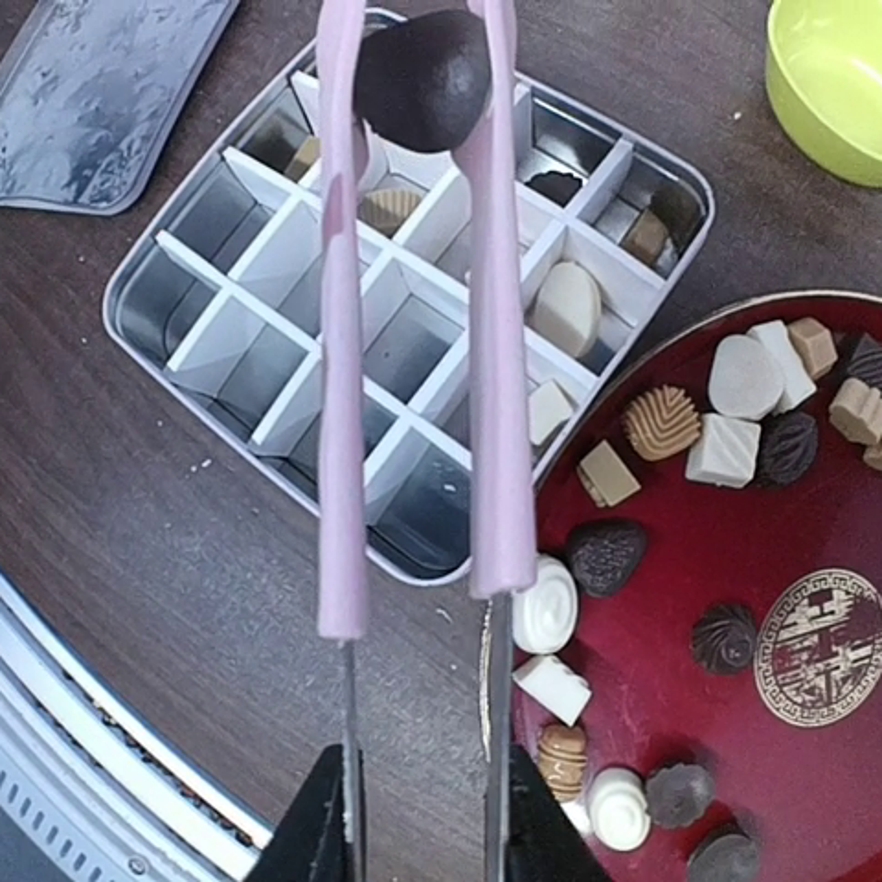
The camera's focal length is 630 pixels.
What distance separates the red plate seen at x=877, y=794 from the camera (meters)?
0.204 metres
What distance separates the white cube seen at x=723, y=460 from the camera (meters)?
0.222 metres
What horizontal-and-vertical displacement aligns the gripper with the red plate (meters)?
0.217 metres right, 0.150 metres down
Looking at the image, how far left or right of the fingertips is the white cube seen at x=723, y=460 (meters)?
0.117 metres right
